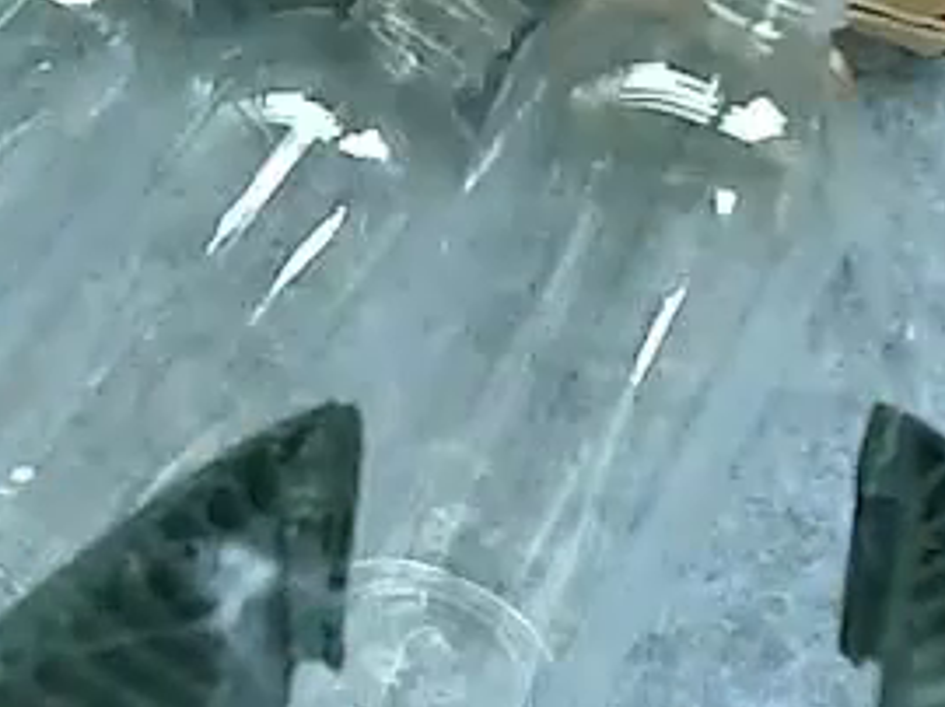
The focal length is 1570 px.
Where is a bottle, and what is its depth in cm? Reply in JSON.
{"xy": [642, 243], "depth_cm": 17.0}
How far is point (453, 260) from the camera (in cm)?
21.6
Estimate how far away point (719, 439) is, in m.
0.212
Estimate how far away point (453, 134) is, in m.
0.213
